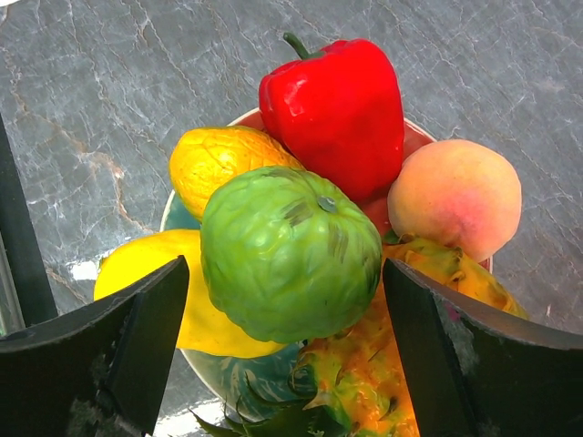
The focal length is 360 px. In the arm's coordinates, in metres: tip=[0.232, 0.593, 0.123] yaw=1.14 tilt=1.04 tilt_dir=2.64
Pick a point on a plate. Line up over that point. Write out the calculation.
Plate: pixel (241, 378)
Spot straight below the gripper: (285, 268)
Error right in the image ≈ -0.018 m
Error up in the image ≈ -0.063 m
Image right, in the arm's axes = (cos(yaw), sin(yaw)) = (cos(1.14), sin(1.14)) = (0.418, 0.909)
Image up, in the arm's axes = (-sin(yaw), cos(yaw)) = (-0.909, 0.418)
Move = error right · image right + error up · image up = -0.018 · (0.418, 0.909) + (-0.063) · (-0.909, 0.418) = (0.050, -0.043) m
Target = tip + move = (0.232, 0.593) + (0.050, -0.043) = (0.282, 0.550) m
Length of the move = √(0.050² + (-0.043)²) = 0.066 m
Lined up to begin with (within 0.02 m)? 0.066 ≥ 0.02, so no
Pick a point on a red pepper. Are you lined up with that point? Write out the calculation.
Red pepper: pixel (337, 114)
Spot straight below the gripper: (285, 268)
Error right in the image ≈ 0.028 m
Error up in the image ≈ 0.077 m
Image right, in the arm's axes = (cos(yaw), sin(yaw)) = (cos(1.14), sin(1.14)) = (0.418, 0.909)
Image up, in the arm's axes = (-sin(yaw), cos(yaw)) = (-0.909, 0.418)
Move = error right · image right + error up · image up = 0.028 · (0.418, 0.909) + 0.077 · (-0.909, 0.418) = (-0.058, 0.058) m
Target = tip + move = (0.232, 0.593) + (-0.058, 0.058) = (0.174, 0.651) m
Length of the move = √((-0.058)² + 0.058²) = 0.082 m
Lined up (within 0.02 m)? 0.082 ≥ 0.02, so no
